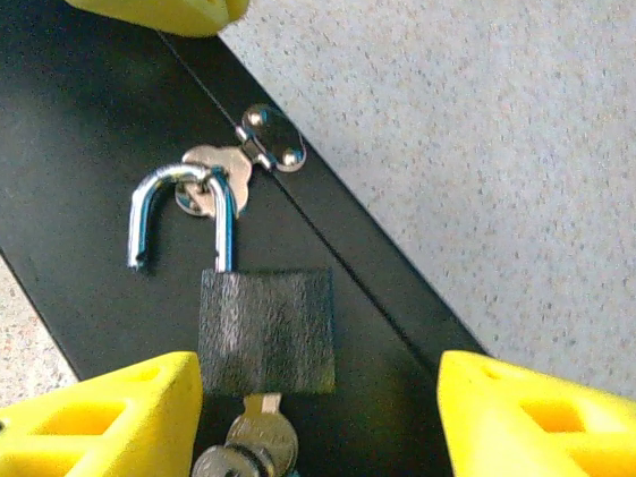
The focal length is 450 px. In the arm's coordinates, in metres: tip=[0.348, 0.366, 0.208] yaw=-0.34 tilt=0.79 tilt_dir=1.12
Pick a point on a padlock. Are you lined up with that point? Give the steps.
Padlock: at (268, 330)
Going straight down, the gripper lands at: (285, 365)
Offset right in the picture ≈ -0.011 m
Offset up in the picture ≈ 0.010 m
Picture right, in the arm's axes = (cos(yaw), sin(yaw)) = (cos(-0.34), sin(-0.34)) = (0.943, -0.333)
Picture up, in the arm's axes = (-sin(yaw), cos(yaw)) = (0.333, 0.943)
Move = offset right × picture right + offset up × picture up = -0.011 × (0.943, -0.333) + 0.010 × (0.333, 0.943) = (-0.007, 0.013) m
Target = tip + move = (0.348, 0.366) + (-0.007, 0.013) = (0.341, 0.379) m
Distance to move = √((-0.007)² + 0.013²) = 0.015 m
Lined up (within 0.02 m)? 0.015 < 0.02, so yes
